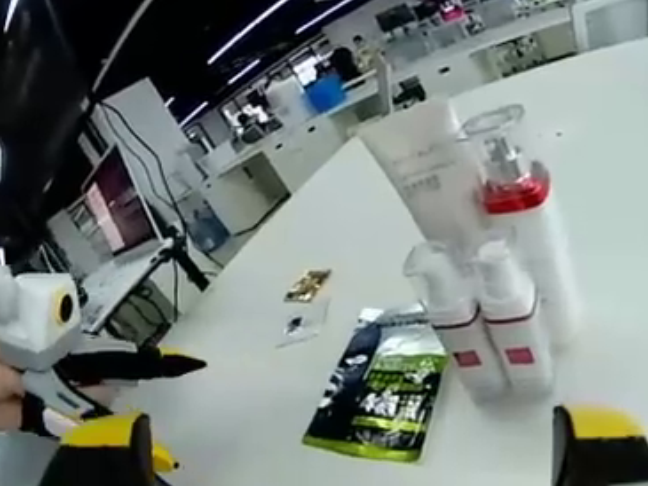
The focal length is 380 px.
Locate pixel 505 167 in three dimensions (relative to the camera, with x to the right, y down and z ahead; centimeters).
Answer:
(9.6, -4.1, 17.9)

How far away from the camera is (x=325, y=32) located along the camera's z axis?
528.4cm

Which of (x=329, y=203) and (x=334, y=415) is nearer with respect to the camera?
(x=334, y=415)

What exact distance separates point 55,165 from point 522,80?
1.174m

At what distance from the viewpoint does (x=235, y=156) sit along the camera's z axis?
12.646 ft

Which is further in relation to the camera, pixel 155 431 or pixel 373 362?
pixel 155 431

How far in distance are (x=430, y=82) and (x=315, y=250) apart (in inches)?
79.79

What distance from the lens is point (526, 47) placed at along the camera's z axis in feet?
11.218

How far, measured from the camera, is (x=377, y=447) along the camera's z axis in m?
0.239

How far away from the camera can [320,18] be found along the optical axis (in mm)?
5158

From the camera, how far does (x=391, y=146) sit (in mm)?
214

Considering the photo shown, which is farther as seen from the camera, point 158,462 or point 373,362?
point 373,362

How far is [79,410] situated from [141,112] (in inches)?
192.60

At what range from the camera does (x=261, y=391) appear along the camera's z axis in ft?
1.246

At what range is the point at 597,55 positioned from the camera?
2.303ft

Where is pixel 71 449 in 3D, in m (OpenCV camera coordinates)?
(-0.069, 0.055, 0.072)

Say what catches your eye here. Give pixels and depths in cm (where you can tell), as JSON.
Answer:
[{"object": "tube", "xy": [410, 160], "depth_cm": 21.3}, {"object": "gold sachet", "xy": [304, 286], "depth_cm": 53.1}, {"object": "red-collared bottle", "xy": [517, 215], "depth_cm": 18.0}, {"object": "green-and-black sachet pack", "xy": [380, 394], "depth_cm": 28.1}, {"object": "small clear sachet", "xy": [300, 329]}]

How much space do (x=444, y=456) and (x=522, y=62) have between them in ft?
14.989
